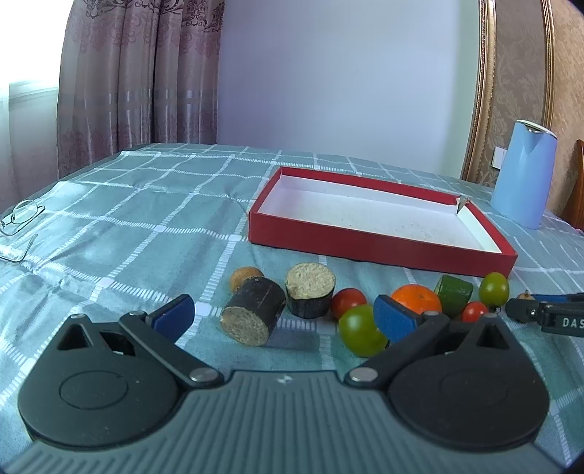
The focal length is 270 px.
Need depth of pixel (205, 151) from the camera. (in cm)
62.8 cm from the camera.
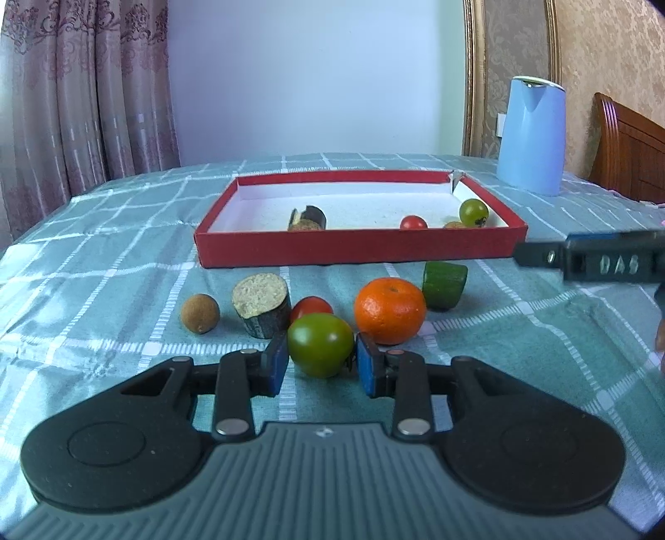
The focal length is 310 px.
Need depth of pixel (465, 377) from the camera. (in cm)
8.0 cm from the camera.
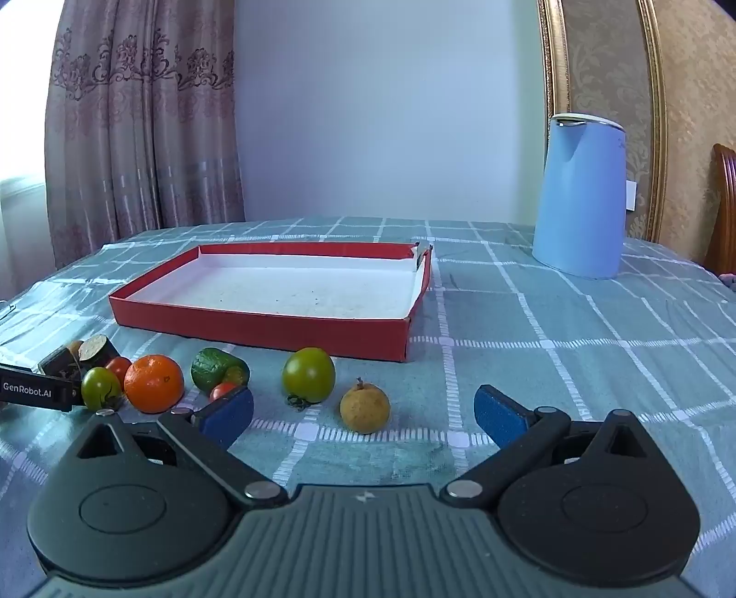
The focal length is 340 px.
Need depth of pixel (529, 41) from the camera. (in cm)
75.8 cm from the camera.
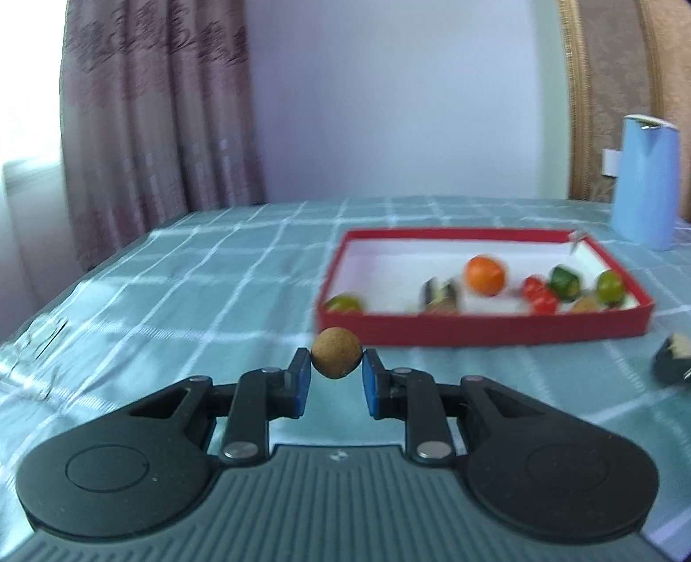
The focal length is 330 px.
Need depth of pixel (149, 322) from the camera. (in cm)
30.0 cm from the camera.
